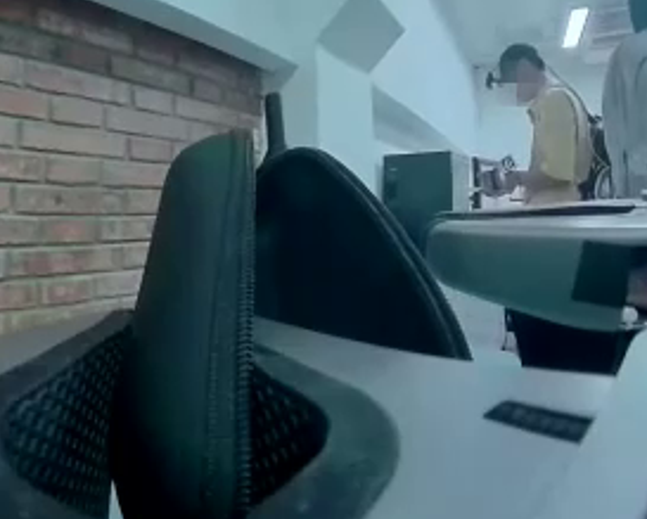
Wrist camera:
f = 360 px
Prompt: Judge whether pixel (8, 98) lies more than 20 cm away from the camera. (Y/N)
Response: Y.

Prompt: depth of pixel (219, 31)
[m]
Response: 0.673 m.

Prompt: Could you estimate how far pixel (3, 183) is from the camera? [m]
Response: 0.424 m.

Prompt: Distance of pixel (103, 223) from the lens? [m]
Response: 0.621 m.

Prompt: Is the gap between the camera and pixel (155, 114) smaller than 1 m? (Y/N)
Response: Y.

